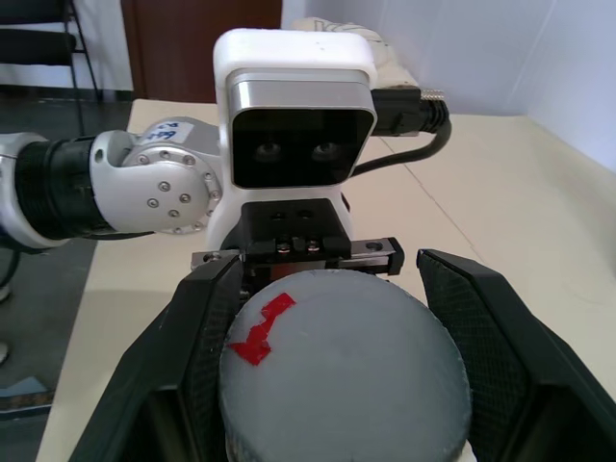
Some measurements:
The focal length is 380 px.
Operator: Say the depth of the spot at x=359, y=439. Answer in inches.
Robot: 2.5 inches.
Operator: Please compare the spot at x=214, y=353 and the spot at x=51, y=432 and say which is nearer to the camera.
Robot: The spot at x=214, y=353.
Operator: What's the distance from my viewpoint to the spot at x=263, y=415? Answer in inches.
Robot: 2.6 inches.
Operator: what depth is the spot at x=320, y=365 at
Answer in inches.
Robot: 2.8 inches.
